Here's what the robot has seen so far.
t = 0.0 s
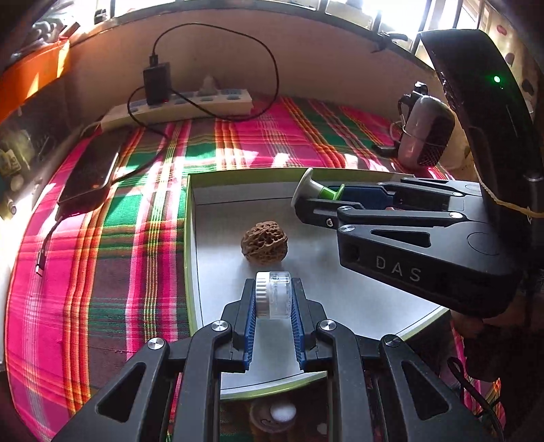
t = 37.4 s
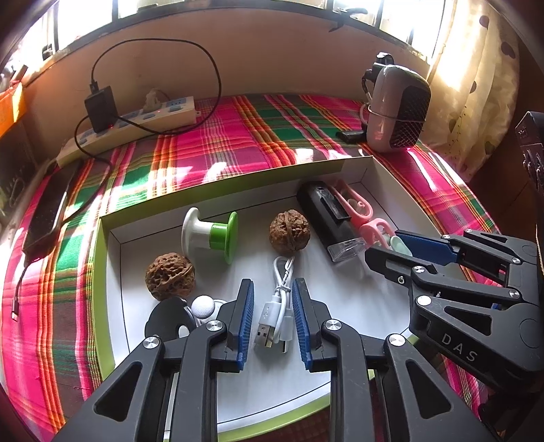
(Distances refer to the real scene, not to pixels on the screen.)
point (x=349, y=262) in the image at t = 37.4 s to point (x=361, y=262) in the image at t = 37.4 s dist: 0.010m
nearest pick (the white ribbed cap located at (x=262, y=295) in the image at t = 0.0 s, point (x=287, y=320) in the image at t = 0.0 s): the white ribbed cap located at (x=262, y=295) in the image at t = 0.0 s
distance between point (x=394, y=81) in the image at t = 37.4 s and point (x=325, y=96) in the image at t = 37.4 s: 0.266m
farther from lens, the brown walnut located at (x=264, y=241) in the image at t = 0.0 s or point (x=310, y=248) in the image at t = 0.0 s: point (x=310, y=248) in the image at t = 0.0 s
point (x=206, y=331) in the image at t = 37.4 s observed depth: 0.072m
